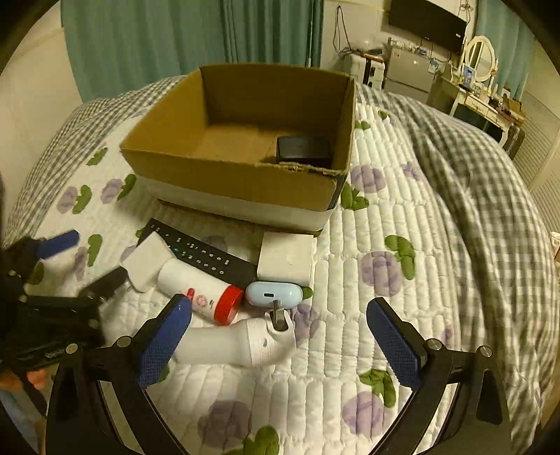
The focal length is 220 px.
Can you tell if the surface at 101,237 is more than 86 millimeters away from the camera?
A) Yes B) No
A) Yes
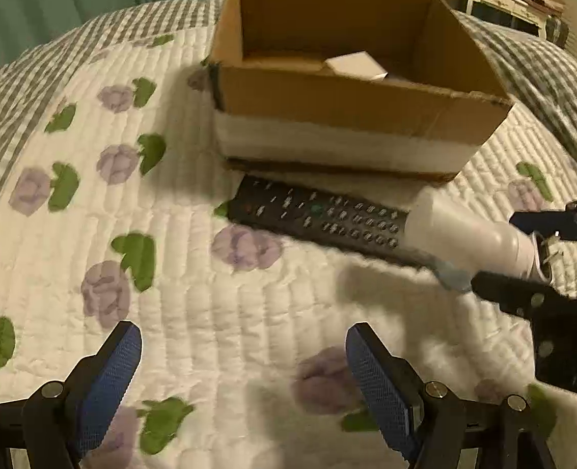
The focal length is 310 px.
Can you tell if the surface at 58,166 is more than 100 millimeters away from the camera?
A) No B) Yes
B) Yes
